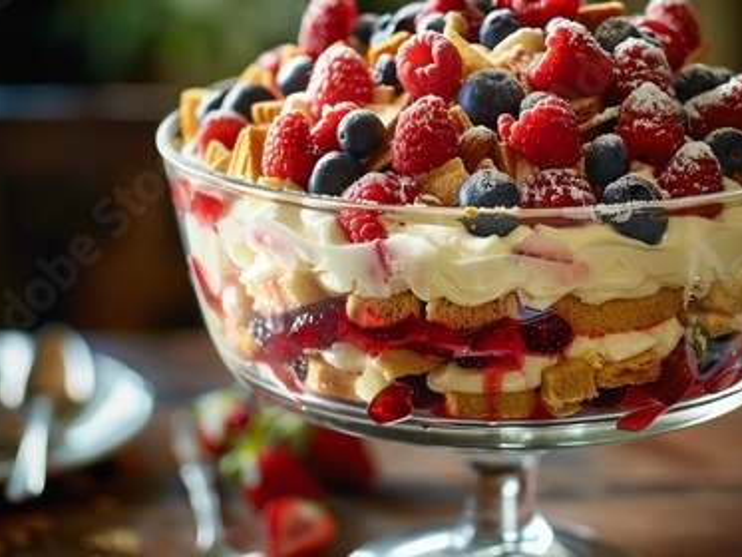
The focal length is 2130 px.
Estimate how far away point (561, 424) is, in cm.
58.8
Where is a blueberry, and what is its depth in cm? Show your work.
Pixel: (490, 96)
Edges: (460, 106), (520, 86)
Span in the image = √((520 - 460)² + (106 - 86)²) = 63 px
True span ≈ 1.8 cm
Depth = focal length · true span / span in the image = 2130 · 1.8 / 63 = 60.9 cm
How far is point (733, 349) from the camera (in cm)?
59.7
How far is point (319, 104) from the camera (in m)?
0.623
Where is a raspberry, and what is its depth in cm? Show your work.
Pixel: (573, 64)
Edges: (544, 54), (613, 78)
Span in the image = √((613 - 544)² + (78 - 54)²) = 73 px
True span ≈ 2.1 cm
Depth = focal length · true span / span in the image = 2130 · 2.1 / 73 = 61.3 cm
